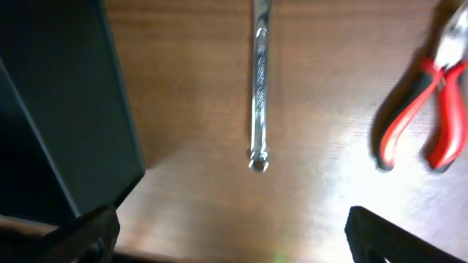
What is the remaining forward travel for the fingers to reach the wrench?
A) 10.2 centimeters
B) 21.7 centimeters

A)

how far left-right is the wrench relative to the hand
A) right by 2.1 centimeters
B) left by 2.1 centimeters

A)

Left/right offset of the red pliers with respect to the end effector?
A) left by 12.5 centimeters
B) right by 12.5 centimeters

B)

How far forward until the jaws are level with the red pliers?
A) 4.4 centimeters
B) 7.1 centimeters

B)

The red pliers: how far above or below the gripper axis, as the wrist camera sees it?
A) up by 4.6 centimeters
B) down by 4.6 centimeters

A)

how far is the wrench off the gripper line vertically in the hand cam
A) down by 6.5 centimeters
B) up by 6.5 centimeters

B)

